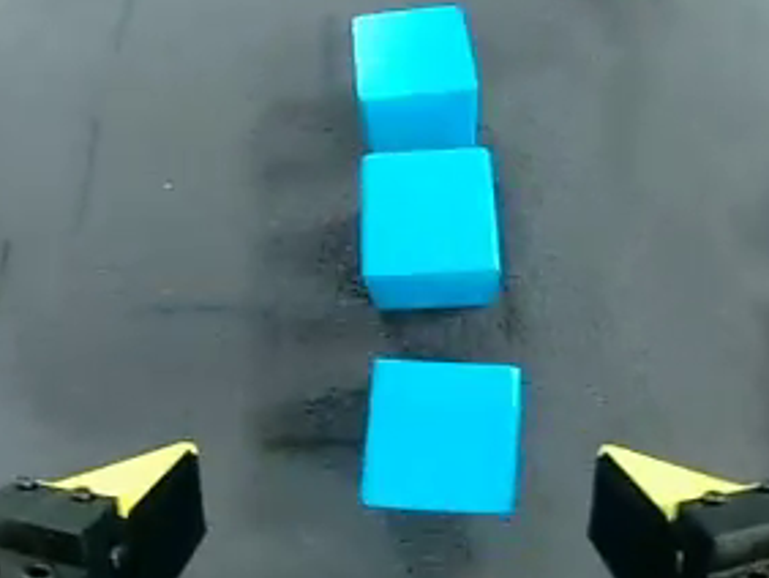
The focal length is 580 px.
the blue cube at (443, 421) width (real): 2.9 cm
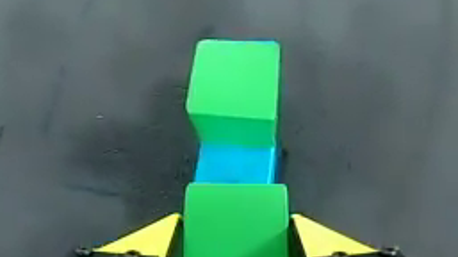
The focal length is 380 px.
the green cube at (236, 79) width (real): 3.1 cm
